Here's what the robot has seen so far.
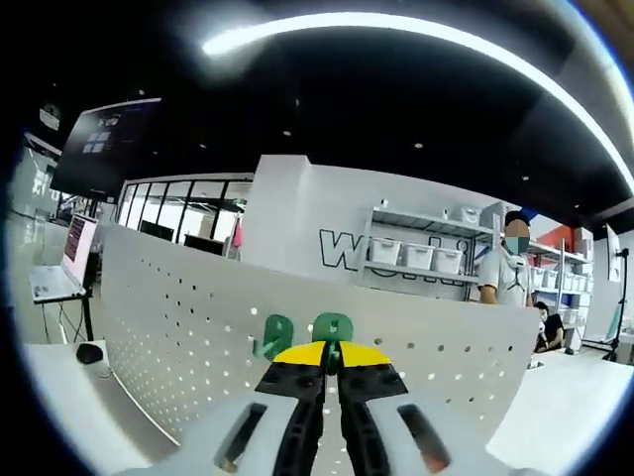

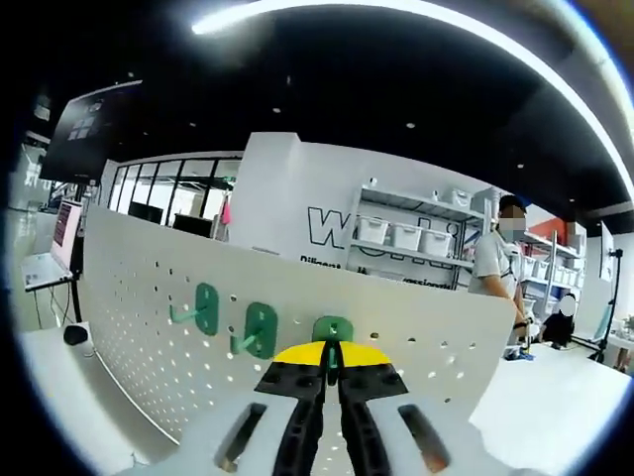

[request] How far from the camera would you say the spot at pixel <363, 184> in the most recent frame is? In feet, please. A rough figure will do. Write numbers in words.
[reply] seven feet
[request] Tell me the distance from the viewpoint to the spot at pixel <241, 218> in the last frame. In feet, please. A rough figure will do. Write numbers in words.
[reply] eight feet
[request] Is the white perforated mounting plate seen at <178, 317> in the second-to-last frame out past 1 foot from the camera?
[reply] no
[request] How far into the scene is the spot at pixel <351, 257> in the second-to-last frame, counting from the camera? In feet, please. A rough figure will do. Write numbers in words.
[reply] eight feet
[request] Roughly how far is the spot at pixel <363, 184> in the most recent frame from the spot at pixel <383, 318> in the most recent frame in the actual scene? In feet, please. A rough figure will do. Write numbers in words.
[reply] seven feet
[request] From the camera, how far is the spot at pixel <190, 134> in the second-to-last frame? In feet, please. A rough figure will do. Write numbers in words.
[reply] nine feet
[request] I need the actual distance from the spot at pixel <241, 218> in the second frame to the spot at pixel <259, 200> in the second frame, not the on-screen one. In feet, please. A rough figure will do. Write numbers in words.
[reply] one foot
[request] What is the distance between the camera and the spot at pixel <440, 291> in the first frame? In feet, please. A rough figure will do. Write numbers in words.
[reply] seven feet
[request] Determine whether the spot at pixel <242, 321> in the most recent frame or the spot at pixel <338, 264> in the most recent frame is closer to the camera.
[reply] the spot at pixel <242, 321> in the most recent frame
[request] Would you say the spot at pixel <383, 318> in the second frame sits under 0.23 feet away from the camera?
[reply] no
